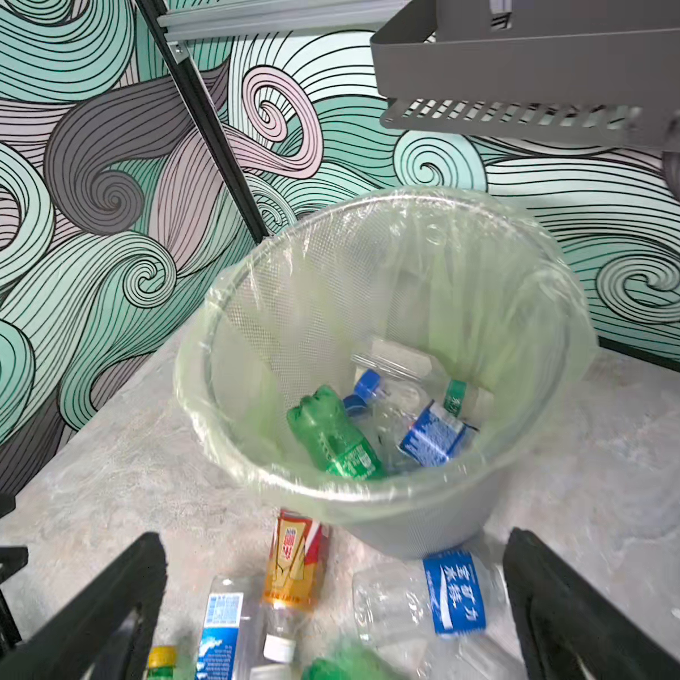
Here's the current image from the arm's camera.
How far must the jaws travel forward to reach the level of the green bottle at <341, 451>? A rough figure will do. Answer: 23 centimetres.
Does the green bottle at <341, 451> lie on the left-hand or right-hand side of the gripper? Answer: Right.
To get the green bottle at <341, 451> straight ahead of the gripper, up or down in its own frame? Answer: Down.
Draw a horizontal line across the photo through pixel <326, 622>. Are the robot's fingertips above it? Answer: Yes.
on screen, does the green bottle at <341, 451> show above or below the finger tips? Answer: Above.
